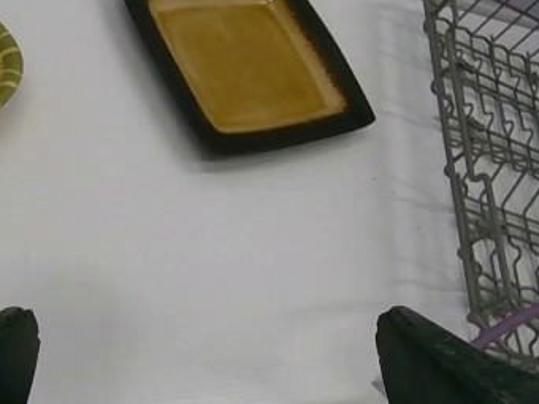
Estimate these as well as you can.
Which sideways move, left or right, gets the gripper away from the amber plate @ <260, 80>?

left

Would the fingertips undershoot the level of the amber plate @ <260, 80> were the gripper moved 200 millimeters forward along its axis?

Yes.

